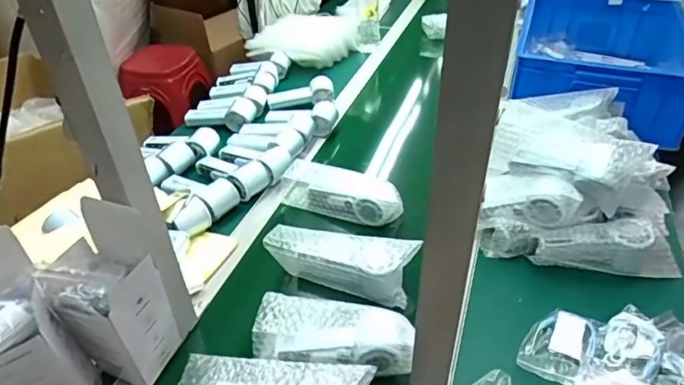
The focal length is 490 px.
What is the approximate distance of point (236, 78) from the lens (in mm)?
1225

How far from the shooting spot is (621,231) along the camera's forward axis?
26.84 inches

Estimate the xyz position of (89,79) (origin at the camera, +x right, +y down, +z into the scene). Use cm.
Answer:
(-22.1, -9.9, 42.6)

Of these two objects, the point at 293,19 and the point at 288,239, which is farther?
the point at 293,19

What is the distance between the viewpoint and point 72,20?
0.401 metres

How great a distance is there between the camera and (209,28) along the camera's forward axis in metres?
2.104

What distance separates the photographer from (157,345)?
1.903 ft

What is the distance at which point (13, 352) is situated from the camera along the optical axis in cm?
45.2

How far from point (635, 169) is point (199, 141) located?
29.10 inches

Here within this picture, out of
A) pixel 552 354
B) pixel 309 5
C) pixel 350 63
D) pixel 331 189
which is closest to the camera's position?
pixel 552 354

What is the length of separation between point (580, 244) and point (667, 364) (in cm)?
17.1

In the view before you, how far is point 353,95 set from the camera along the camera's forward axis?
147.4 cm

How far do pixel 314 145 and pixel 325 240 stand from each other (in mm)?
364

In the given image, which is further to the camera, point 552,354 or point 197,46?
point 197,46

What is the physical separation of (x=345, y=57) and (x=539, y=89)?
0.598 meters

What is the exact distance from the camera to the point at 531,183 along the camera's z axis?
71.9 centimetres

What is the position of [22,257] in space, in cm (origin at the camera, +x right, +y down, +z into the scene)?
(-31.4, 6.3, 47.9)

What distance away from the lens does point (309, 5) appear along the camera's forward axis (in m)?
1.574

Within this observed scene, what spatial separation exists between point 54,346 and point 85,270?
0.077 meters

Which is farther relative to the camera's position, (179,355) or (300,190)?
(300,190)

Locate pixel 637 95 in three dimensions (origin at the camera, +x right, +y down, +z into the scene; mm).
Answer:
(528, -173, 872)

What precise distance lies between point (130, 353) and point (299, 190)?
1.331ft

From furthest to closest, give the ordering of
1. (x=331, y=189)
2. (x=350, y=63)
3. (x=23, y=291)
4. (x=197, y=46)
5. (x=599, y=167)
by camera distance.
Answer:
(x=197, y=46) > (x=350, y=63) > (x=331, y=189) > (x=599, y=167) > (x=23, y=291)
